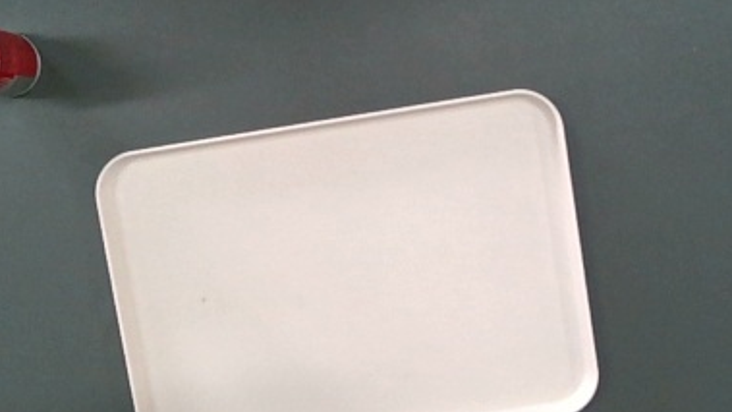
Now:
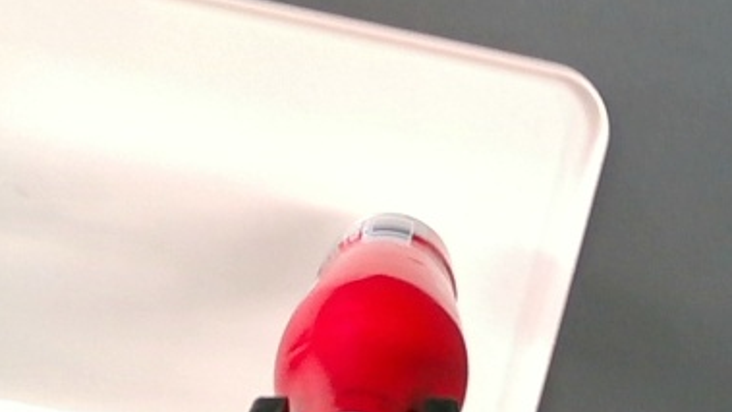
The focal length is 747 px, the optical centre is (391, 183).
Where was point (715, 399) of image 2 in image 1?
[718, 273]
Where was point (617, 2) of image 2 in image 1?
[533, 36]
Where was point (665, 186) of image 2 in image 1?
[616, 140]
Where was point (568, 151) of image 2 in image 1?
[542, 141]
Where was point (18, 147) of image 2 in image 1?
[191, 271]
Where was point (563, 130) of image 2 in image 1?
[532, 129]
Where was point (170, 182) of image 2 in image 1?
[294, 258]
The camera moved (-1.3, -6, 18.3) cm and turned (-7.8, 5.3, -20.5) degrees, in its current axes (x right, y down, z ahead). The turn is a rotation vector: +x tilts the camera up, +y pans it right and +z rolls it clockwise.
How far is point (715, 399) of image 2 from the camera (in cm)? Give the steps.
Match in image 1: (718, 273)
Lens distortion: small
Corrected for the turn = (718, 273) rotated by (7.8, -5.3, 20.5) degrees = (604, 263)
Parallax in y = 263 - 399 = -136 px
Pixels from centre = 263 - 183 = 80 px
Depth = (focal length * move down - pixels from centre * move ahead) / parallax = (747 * (-6) - 80 * 18.3) / (-136) = (-4482 - 1464) / (-136) = -5946 / (-136) = 43.7 cm
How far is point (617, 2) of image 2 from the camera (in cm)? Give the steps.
Match in image 1: (533, 36)
Lens distortion: small
Corrected for the turn = (533, 36) rotated by (7.8, -5.3, 20.5) degrees = (528, -19)
Parallax in x = 528 - 617 = -89 px
Pixels from centre = 528 - 391 = 137 px
Depth = (focal length * move right - pixels from centre * move ahead) / parallax = (747 * (-1.3) - 137 * 18.3) / (-89) = (-971.1 - 2507.1) / (-89) = -3478.2 / (-89) = 39.1 cm
